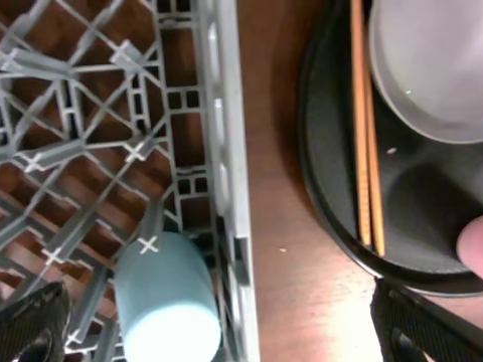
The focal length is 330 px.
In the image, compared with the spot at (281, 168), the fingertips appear lower.
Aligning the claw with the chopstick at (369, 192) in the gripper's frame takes 5.2 in to the right and 2.6 in down.
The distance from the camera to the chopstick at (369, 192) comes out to 11.6 in.
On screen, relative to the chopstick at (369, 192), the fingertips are lower.
